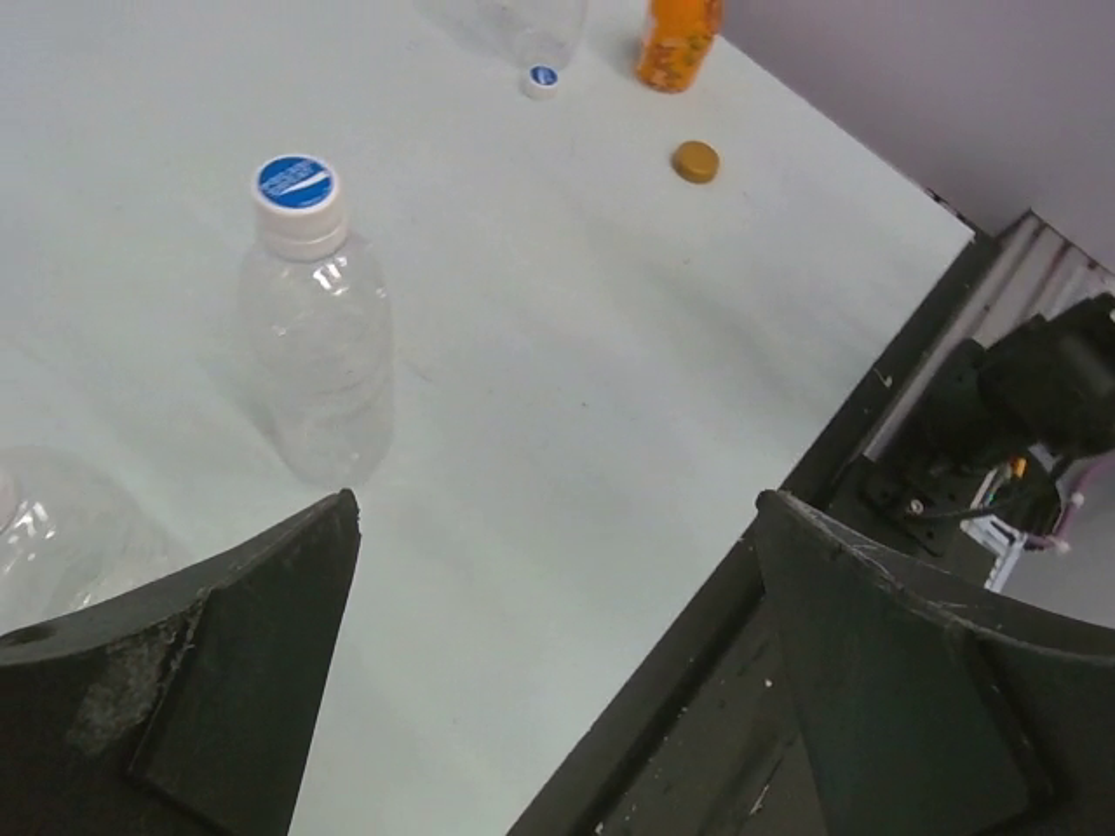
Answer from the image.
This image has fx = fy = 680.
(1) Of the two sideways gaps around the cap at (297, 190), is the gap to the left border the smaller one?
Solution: yes
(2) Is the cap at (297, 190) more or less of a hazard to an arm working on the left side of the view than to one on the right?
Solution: more
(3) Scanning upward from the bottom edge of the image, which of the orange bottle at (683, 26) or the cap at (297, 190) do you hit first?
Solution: the cap
